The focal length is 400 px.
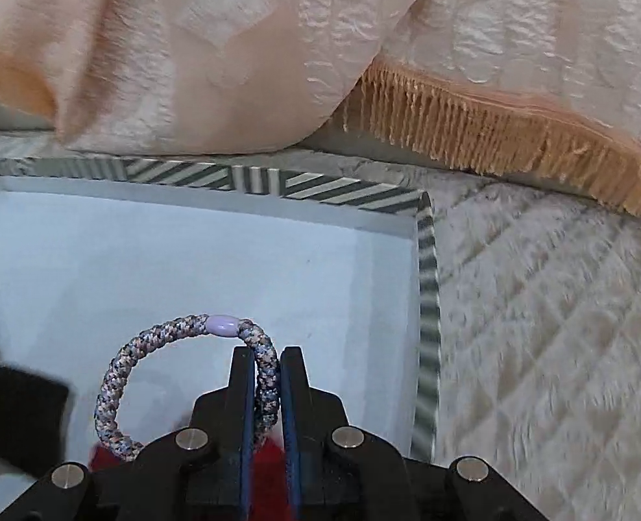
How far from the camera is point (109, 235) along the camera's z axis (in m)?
0.227

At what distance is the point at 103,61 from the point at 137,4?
55 mm

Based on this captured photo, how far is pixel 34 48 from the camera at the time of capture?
21.6 cm

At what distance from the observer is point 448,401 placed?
179 millimetres

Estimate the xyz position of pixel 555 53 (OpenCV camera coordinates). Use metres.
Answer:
(0.136, -0.112, 0.174)

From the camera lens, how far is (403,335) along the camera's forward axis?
0.197 meters

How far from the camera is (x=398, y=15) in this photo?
6.81 inches

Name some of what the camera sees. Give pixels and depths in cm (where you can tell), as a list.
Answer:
- braided multicolour hair tie [150,369]
- lilac bead [222,325]: 13.0 cm

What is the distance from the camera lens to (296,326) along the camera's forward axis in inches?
7.79

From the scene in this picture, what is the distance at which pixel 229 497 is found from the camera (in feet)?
0.210

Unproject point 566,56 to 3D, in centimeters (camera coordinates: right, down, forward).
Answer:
(14.4, -11.2, 17.4)

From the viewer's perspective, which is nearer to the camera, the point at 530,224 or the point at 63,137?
the point at 530,224

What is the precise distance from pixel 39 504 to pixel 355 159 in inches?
10.34

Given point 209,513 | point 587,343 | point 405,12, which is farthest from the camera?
point 587,343

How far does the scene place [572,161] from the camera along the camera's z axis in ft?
0.746

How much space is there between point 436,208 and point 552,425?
5.86 inches

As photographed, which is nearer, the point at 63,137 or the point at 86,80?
the point at 86,80

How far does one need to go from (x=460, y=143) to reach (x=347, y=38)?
3.62 inches
